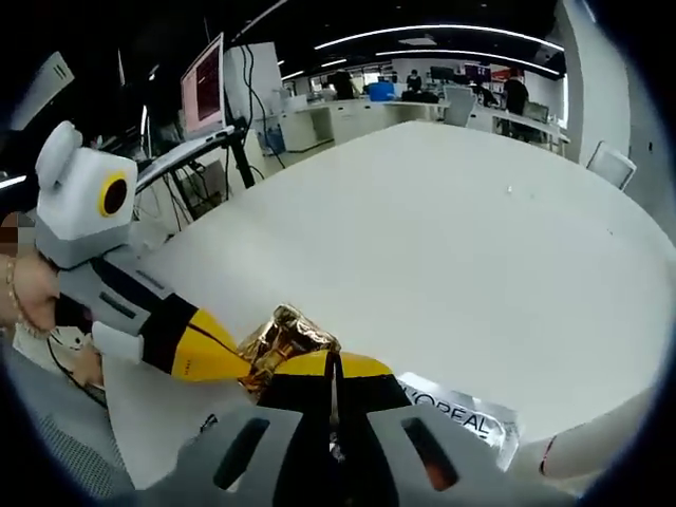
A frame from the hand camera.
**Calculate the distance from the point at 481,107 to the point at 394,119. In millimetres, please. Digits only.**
1147

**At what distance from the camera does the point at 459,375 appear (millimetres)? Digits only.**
113

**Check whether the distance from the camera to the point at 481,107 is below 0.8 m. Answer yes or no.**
no

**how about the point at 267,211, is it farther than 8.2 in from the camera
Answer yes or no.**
yes

